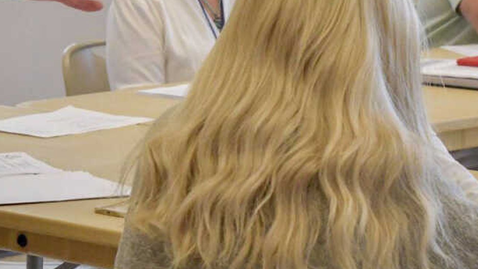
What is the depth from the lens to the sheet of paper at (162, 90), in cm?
340.0
